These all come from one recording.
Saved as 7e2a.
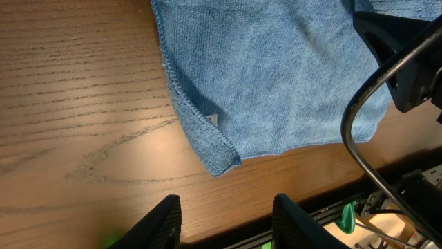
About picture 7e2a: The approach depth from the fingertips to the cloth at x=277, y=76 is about 14.0 cm.
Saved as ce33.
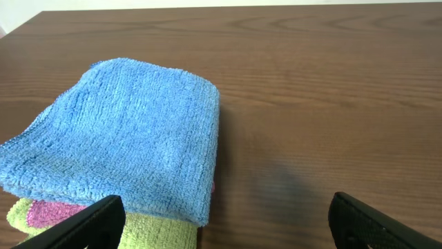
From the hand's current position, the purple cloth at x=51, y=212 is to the left.
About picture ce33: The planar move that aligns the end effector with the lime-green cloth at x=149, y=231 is 6.0 cm to the left and 8.8 cm down.
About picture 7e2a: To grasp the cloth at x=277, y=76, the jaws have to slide right.
